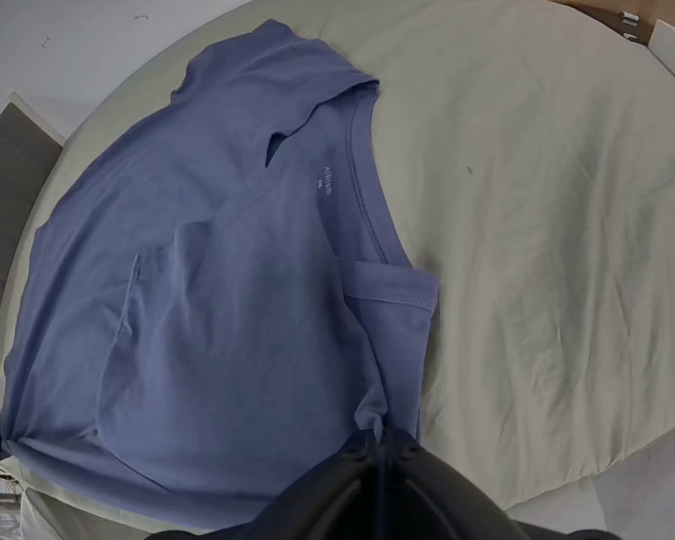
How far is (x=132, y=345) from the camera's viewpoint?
0.649 feet

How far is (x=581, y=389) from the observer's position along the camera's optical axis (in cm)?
10.7

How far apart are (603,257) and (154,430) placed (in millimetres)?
305

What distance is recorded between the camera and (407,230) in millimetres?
168

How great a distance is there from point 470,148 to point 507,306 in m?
0.11

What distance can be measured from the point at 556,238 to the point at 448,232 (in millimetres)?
65

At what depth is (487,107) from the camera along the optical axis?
0.646 feet

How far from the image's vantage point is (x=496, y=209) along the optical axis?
0.16m

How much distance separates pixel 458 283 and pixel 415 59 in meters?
0.24

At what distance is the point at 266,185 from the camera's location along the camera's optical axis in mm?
207

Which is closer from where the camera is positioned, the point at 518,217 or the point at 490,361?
the point at 490,361

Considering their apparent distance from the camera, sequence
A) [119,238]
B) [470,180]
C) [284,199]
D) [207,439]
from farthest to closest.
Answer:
[119,238]
[284,199]
[470,180]
[207,439]

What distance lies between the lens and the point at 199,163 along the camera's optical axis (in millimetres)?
251

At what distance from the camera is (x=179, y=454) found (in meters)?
0.15

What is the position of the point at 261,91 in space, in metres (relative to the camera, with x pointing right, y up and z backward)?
(-0.081, 0.182, -0.269)

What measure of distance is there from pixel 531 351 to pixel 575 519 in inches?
4.16

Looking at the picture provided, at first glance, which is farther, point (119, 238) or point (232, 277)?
point (119, 238)

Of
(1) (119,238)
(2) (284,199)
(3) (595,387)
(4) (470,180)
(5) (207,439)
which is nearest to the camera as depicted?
(3) (595,387)

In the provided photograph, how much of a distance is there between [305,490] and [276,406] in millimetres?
89

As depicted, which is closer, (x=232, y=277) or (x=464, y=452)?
(x=464, y=452)

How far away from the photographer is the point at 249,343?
0.543 feet

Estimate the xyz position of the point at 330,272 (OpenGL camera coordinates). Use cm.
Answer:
(-0.4, -0.1, -16.4)

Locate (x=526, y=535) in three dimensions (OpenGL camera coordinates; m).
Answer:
(0.041, -0.059, -0.039)
